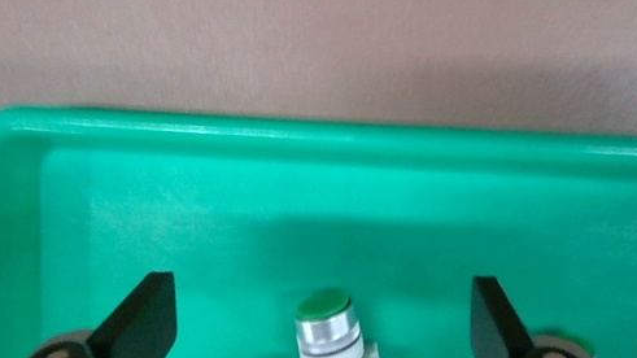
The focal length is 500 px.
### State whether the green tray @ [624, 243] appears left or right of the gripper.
Right

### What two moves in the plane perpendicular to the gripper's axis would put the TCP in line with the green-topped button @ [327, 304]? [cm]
Left by 0.2 cm; down by 2.4 cm

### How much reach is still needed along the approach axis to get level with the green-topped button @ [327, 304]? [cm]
Approx. 5.1 cm

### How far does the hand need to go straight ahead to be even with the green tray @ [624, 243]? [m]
Approx. 0.057 m

